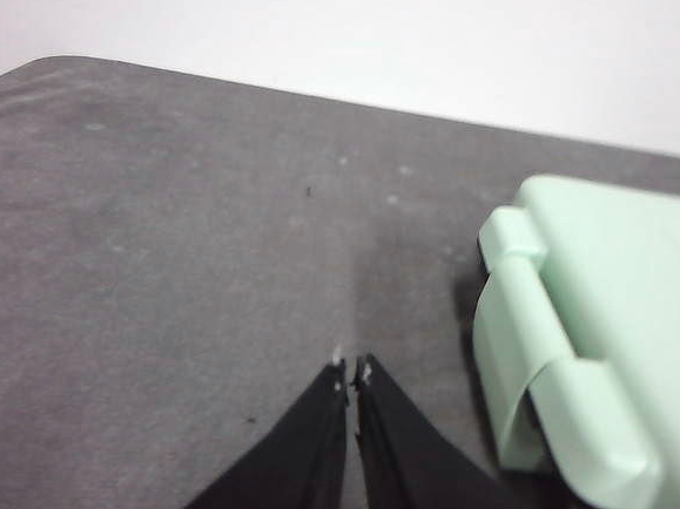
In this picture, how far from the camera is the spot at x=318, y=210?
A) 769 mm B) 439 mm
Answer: B
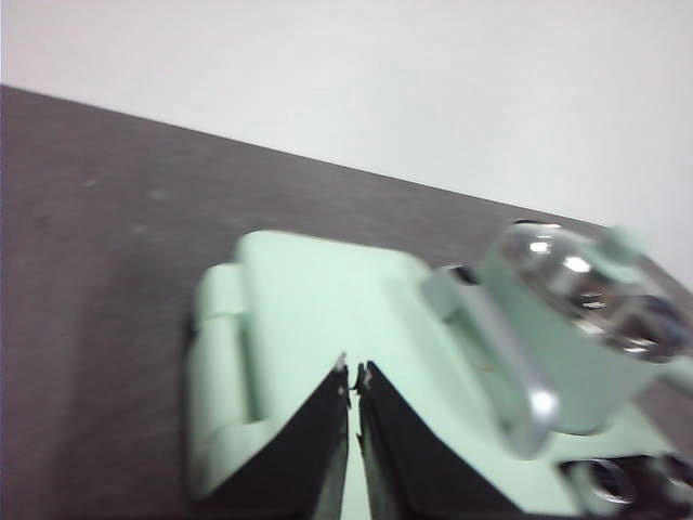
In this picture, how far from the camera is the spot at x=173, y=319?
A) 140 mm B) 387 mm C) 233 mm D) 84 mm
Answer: B
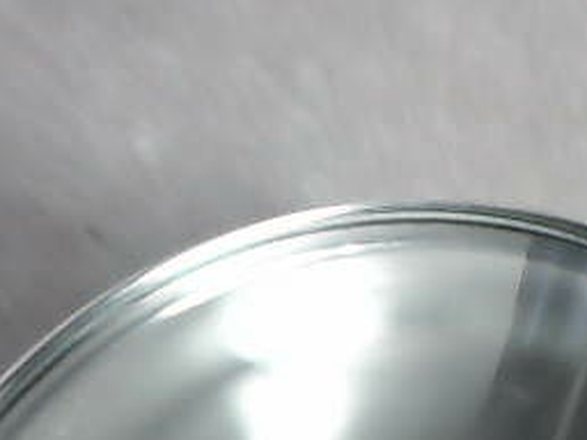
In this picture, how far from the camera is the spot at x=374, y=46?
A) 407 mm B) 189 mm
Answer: A
